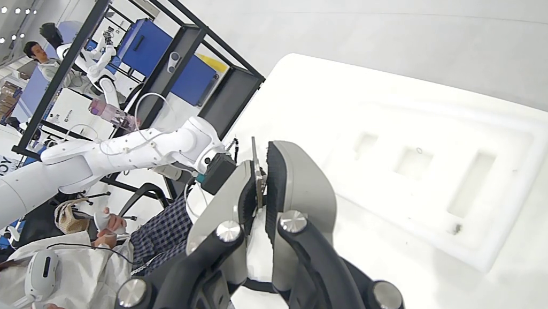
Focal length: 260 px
(1) Any idea how wide the foam is (cm)? Answer in JSON.
Solution: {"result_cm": 21.5}
(2) Okay, and how long is the foam (cm)? Answer in JSON.
Solution: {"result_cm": 31.8}
(3) Guess how far the foam is from the lens. Use cm. Answer in JSON.
Solution: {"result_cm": 31.1}
